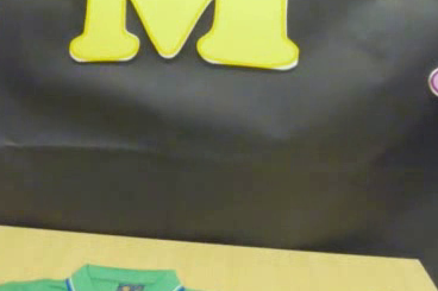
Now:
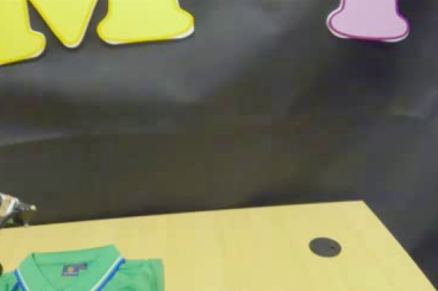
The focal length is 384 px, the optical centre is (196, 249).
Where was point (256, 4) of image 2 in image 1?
[363, 47]
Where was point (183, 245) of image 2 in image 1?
[244, 281]
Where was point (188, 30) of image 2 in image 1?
[292, 62]
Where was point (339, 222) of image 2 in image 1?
[396, 280]
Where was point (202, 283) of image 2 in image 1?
out of view
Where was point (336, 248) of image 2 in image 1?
out of view
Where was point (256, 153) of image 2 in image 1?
[330, 198]
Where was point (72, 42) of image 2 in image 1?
[168, 52]
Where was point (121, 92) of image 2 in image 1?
[211, 114]
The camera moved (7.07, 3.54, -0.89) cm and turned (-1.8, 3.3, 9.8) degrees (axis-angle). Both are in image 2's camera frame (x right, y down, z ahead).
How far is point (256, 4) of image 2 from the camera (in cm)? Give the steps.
Same point in image 1: (363, 47)
Lens distortion: too large to triangulate
Depth ≈ 48.5 cm
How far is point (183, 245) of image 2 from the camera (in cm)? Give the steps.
Same point in image 1: (244, 281)
Lens distortion: small
Without the rotation = (244, 281) rotated by (1.8, -3.3, -9.8) degrees = (225, 262)
Disparity in x = 225 − 183 = 42 px
Pixels from centre = 225 − 196 = 29 px
Depth = (focal length × move right − pixels from centre × move ahead) / disparity = (384 × 7.07 − 29 × (-0.89)) / 42 = (2714.88 − (-25.81)) / 42 = 2740.69 / 42 = 65.3 cm
